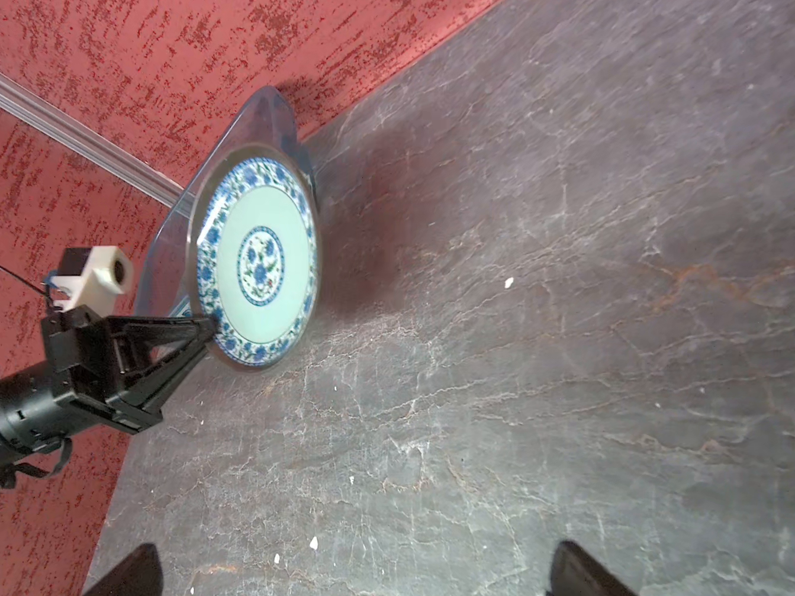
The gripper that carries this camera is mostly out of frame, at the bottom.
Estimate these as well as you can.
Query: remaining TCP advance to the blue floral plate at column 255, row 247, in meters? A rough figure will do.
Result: 0.24
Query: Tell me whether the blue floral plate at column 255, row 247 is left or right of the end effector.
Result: left
